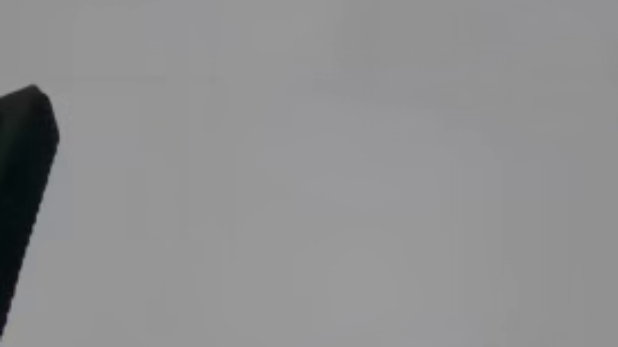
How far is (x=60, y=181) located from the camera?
292mm

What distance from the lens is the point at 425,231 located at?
0.959 ft

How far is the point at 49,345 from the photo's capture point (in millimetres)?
241

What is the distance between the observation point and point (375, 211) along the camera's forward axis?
0.974ft

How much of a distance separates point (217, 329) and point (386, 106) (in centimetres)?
14.2

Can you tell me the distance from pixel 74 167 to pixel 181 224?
0.054 meters

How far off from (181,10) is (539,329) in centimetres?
24.0

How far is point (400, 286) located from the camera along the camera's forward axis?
272mm

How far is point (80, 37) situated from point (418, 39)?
0.566 feet

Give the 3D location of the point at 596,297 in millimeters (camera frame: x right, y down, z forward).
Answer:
(105, 45, 276)

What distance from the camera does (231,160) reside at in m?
0.310

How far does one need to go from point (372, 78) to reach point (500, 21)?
3.75 inches

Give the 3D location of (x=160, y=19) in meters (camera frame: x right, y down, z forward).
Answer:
(-0.078, -0.080, 0.382)

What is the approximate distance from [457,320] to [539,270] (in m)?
0.043

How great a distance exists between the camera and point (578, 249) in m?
0.292

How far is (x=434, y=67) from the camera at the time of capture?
14.55 inches

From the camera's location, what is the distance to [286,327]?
255 mm

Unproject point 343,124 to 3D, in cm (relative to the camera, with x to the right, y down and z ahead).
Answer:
(1.5, -2.2, 33.3)
